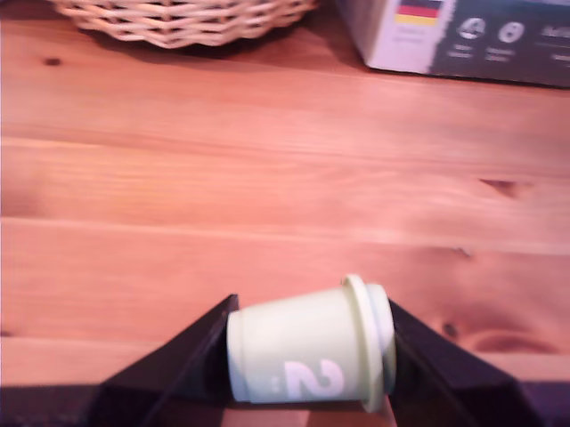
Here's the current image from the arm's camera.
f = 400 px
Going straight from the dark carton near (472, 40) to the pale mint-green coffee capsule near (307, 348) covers 23.7cm.
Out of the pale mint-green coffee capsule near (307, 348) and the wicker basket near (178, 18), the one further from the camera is the wicker basket.
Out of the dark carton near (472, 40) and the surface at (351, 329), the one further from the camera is the dark carton near (472, 40).
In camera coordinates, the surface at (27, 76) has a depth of 22.0cm.
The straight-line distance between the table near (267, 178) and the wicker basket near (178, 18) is 11.1cm.
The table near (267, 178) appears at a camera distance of 18.8cm.
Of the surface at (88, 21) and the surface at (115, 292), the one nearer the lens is the surface at (115, 292).
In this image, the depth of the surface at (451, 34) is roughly 25.1cm.
